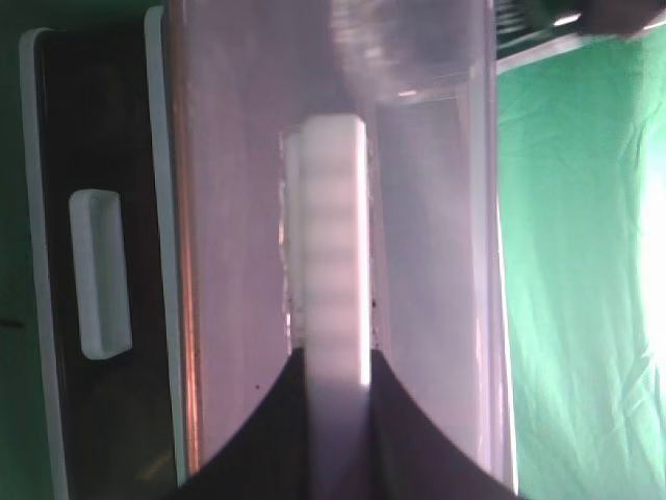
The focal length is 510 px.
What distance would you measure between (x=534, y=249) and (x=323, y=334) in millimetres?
446

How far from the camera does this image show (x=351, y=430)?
0.304 ft

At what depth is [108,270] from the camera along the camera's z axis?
1.005 feet

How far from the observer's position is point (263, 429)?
0.264ft

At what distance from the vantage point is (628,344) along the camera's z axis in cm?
47.6

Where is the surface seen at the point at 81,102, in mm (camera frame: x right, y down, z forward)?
(-157, -79, 319)

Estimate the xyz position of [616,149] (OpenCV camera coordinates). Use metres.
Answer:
(0.257, -0.074, 0.471)

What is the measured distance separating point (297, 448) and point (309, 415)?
0.01 m

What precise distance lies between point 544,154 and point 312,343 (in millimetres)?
458

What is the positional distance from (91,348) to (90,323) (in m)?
0.01

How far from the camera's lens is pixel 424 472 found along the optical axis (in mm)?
70

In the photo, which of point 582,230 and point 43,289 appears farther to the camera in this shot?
point 582,230

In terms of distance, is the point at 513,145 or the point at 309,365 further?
the point at 513,145

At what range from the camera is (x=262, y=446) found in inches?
2.99

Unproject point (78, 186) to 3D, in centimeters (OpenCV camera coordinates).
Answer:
(-15.7, -2.7, 31.4)

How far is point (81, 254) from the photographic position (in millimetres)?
294

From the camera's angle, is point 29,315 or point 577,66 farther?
point 577,66

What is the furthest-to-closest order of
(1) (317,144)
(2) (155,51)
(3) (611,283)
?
(3) (611,283), (2) (155,51), (1) (317,144)

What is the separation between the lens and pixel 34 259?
31.4cm

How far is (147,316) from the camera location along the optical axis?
306 mm

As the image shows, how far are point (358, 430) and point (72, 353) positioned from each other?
0.885ft

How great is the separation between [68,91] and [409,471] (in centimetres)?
32.9

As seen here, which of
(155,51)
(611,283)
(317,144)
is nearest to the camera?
(317,144)
